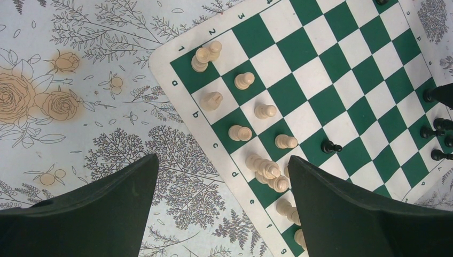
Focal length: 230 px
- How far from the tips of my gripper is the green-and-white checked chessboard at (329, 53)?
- Around 20.5 centimeters to the green-and-white checked chessboard at (329, 53).
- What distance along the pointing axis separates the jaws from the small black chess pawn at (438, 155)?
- 9.4 centimeters ahead.
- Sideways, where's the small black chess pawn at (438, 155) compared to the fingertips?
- About 29.2 centimeters right.
